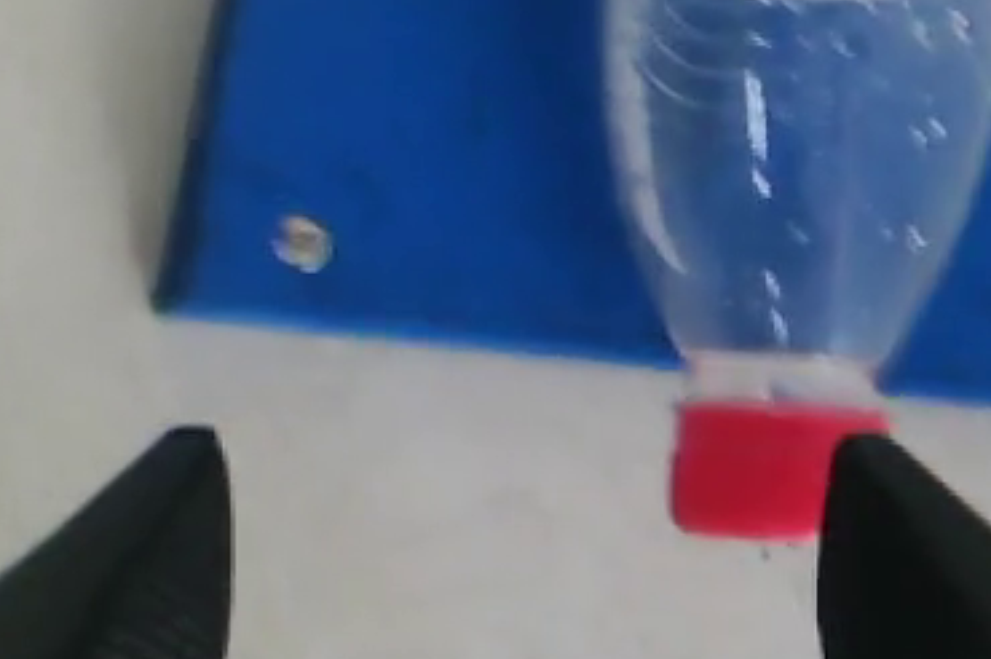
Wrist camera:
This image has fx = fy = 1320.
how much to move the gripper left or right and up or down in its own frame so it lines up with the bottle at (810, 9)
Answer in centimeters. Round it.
right by 4; up by 3
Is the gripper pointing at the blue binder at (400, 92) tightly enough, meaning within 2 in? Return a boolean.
true
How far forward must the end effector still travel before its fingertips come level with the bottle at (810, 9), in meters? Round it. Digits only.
0.09
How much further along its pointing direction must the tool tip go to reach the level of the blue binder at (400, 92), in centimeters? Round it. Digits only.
11
